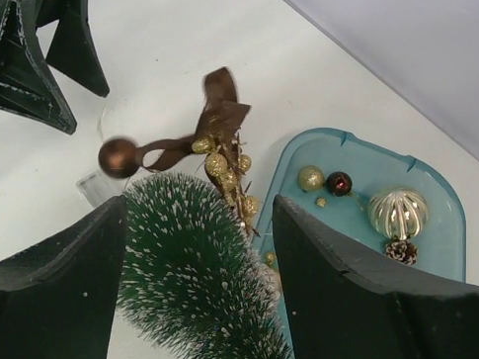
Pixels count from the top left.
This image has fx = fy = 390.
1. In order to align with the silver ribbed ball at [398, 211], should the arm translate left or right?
Hmm, right.
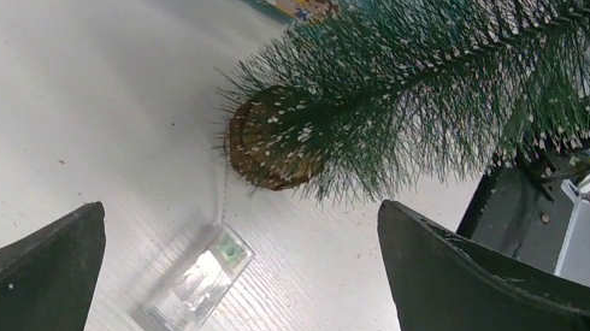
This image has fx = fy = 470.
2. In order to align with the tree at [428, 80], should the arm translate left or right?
Hmm, right.
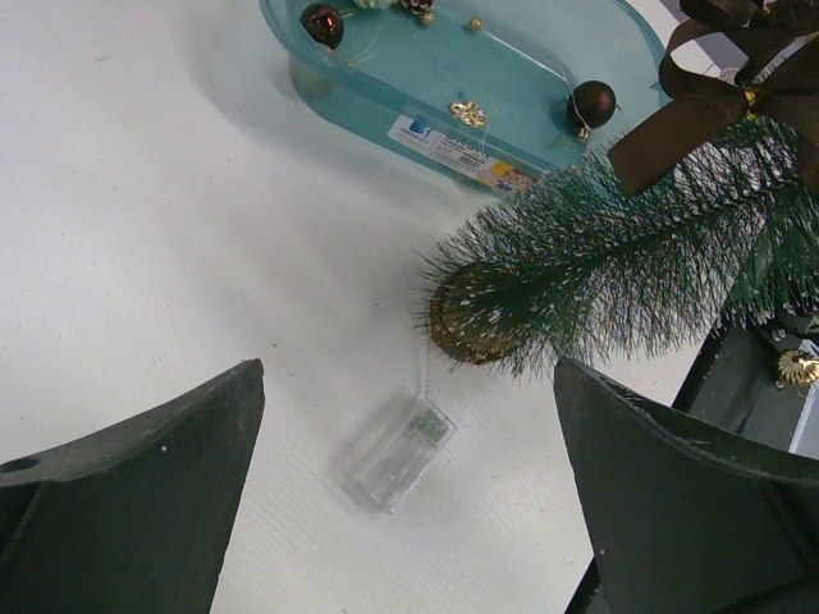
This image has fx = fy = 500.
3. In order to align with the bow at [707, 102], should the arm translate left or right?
Hmm, right.
